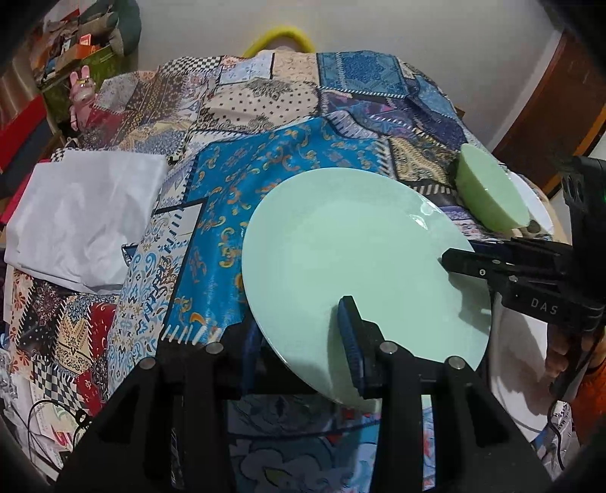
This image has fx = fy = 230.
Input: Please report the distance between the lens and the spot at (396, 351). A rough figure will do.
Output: 7 cm.
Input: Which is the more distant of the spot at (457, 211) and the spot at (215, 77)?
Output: The spot at (215, 77).
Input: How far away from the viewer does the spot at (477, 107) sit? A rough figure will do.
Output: 134 cm.
